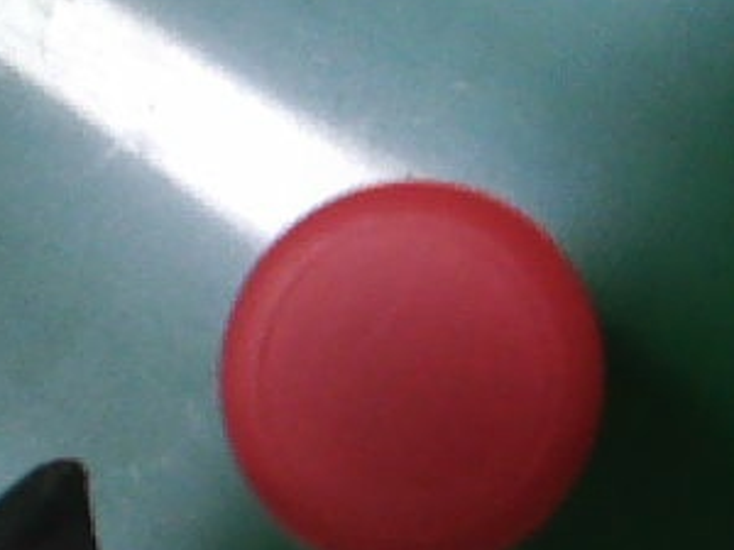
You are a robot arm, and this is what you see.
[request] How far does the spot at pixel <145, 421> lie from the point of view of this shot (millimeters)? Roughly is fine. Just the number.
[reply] 195
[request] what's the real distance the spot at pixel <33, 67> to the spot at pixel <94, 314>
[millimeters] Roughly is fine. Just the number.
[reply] 42
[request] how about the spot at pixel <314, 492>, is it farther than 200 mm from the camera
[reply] No
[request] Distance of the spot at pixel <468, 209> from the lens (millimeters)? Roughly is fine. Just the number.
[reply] 121
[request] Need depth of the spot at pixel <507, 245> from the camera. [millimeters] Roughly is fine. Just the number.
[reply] 119
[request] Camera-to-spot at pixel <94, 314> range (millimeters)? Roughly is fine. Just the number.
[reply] 197
